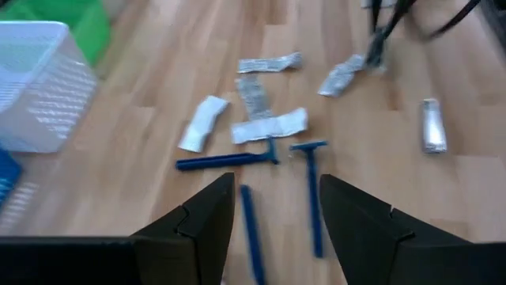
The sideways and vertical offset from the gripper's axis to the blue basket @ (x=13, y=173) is 0.29 m to the left and 0.08 m down.
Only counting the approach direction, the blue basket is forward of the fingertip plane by 0.17 m.
